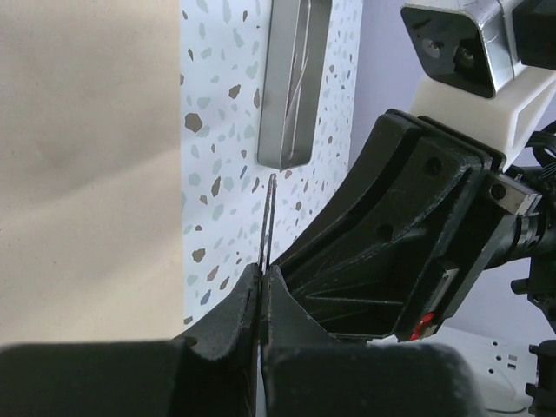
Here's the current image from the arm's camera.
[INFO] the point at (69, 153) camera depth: 19.5 cm.
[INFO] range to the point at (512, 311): 63.2 cm.
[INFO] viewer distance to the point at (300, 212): 53.4 cm.
